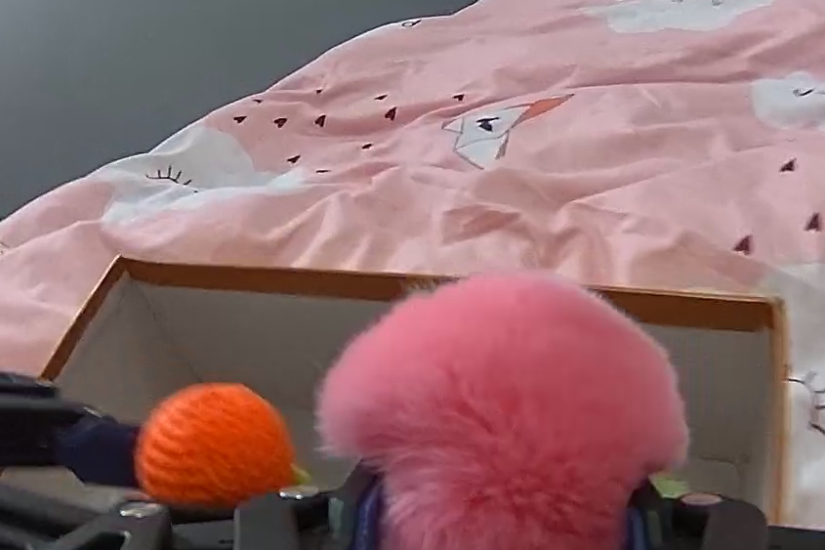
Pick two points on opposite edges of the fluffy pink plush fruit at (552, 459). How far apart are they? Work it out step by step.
True size ≈ 5.1 cm
Edges: (365, 459), (680, 459)
Size in the image = 680 − 365 = 315 px
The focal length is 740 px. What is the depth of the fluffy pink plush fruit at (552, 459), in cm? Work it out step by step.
Distance from the camera = focal length × true size / size in the image = 740 × 5.1 / 315 = 12.0 cm
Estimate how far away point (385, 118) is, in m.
0.70
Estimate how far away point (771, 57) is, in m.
0.66
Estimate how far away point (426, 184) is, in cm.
52.2
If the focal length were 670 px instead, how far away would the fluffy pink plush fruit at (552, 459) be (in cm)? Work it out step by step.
Distance from the camera = focal length × true size / size in the image = 670 × 5.1 / 315 = 10.8 cm
